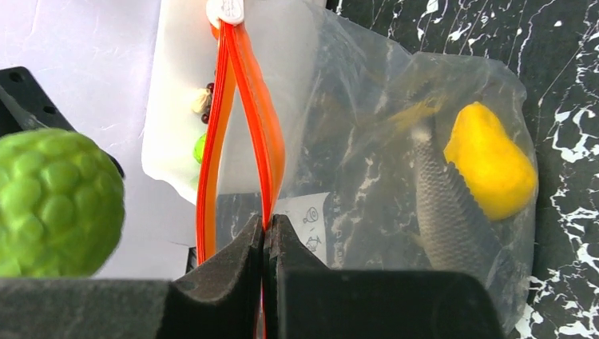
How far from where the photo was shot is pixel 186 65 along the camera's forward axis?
0.644 metres

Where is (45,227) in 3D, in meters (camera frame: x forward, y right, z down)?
(0.128, -0.098, 0.022)

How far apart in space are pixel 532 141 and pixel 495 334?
309 millimetres

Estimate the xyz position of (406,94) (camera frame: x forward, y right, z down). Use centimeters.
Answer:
(37.3, 11.3, -7.9)

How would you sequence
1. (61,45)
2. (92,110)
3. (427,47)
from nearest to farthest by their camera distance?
(427,47)
(61,45)
(92,110)

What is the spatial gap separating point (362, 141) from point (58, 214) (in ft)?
1.013

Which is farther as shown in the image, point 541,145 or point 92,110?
point 92,110

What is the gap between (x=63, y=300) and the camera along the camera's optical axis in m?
0.031

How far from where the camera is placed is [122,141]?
644 millimetres

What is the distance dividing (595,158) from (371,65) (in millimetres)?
223

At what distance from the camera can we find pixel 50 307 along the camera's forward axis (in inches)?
1.22

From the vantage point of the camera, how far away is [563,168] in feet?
0.879

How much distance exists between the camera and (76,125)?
0.593m

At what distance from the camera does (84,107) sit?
59.4cm

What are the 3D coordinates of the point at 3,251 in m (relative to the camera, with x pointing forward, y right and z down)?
(0.122, -0.110, 0.030)

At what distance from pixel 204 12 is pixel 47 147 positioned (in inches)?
22.86

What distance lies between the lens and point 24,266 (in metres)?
0.125

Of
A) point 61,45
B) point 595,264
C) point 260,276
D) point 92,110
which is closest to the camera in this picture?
point 260,276

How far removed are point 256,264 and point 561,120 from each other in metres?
0.277

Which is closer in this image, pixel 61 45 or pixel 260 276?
pixel 260 276

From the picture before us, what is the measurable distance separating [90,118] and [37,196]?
558 mm

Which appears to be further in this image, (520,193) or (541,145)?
(541,145)

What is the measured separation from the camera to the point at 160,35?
2.005 ft
